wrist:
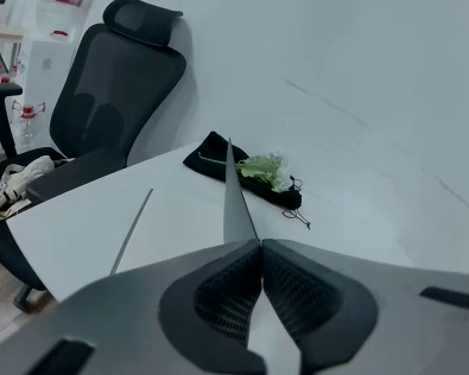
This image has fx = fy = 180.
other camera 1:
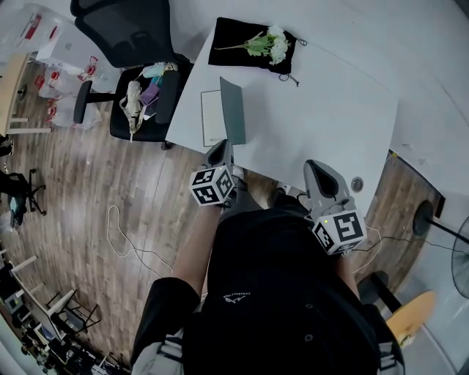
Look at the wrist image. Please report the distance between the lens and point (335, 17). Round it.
36 centimetres

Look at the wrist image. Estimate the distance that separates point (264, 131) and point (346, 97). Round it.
31 centimetres

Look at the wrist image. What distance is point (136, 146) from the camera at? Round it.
78 centimetres

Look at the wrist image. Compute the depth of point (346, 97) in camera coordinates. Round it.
46 centimetres

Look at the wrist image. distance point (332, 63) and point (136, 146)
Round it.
87 centimetres

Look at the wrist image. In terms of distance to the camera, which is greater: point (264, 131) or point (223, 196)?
point (264, 131)

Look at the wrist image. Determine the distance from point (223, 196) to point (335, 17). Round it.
66 centimetres

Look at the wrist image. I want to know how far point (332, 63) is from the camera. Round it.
43 centimetres

